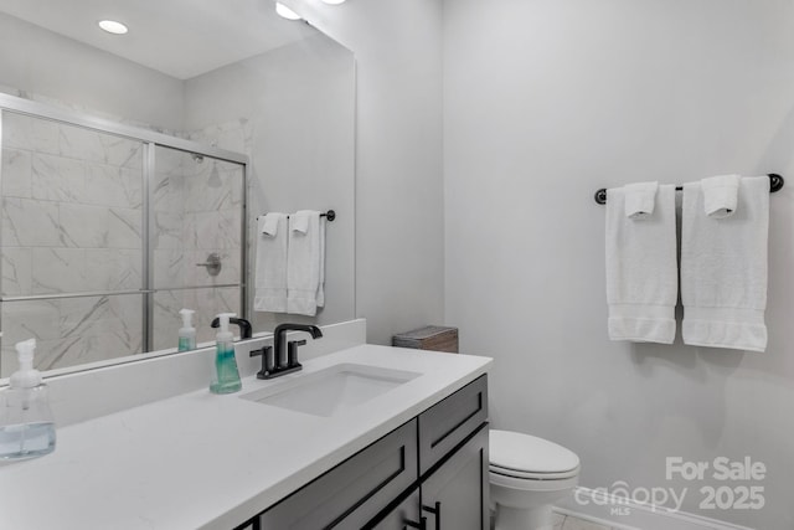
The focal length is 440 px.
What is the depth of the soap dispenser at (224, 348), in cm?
110.2
